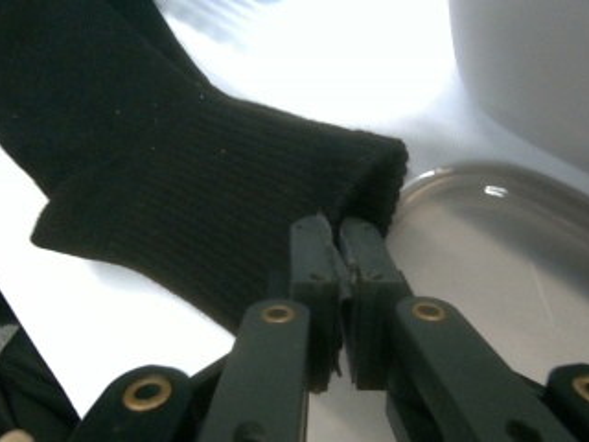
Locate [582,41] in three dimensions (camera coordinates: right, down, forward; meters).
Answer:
(0.050, -0.031, 0.068)

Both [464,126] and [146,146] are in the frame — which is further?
[146,146]

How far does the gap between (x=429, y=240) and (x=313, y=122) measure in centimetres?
5.4

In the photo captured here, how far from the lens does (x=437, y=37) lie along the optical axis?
0.478 ft

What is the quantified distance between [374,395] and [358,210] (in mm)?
59

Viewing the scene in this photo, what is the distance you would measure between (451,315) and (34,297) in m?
0.202

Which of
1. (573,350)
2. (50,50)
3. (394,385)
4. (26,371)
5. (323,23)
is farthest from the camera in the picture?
(26,371)

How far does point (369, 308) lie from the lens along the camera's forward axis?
3.01 inches

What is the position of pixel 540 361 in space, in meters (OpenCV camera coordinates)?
(0.068, 0.039, 0.111)

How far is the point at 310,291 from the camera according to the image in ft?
0.247

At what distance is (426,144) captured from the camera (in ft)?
0.454

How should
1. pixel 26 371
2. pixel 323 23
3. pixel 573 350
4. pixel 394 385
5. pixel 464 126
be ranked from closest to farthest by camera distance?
1. pixel 394 385
2. pixel 573 350
3. pixel 464 126
4. pixel 323 23
5. pixel 26 371

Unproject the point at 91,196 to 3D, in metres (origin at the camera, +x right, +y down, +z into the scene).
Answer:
(-0.089, -0.011, 0.175)

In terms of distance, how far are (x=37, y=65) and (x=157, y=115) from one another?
99 mm

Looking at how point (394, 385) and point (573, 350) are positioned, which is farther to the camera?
point (573, 350)

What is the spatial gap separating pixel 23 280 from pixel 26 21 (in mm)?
150

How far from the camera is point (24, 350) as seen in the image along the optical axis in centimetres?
29.4

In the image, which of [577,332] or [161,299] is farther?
[161,299]

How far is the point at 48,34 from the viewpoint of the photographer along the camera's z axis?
220mm

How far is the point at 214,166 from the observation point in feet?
0.503

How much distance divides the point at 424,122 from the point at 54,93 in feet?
0.615

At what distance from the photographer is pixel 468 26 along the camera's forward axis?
94 millimetres

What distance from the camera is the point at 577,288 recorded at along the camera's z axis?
11.1cm
